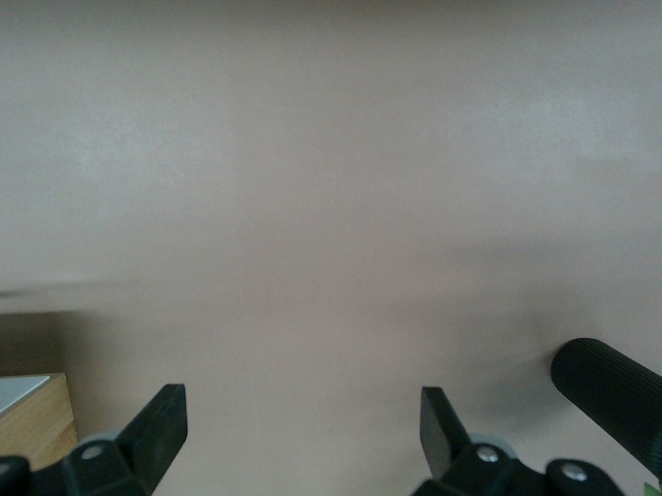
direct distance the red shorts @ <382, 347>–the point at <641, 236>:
Not in this picture.
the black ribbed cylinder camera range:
47.7 centimetres.
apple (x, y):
No apple in view.
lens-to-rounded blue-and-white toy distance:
Can't see any rounded blue-and-white toy.
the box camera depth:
50.7 centimetres.
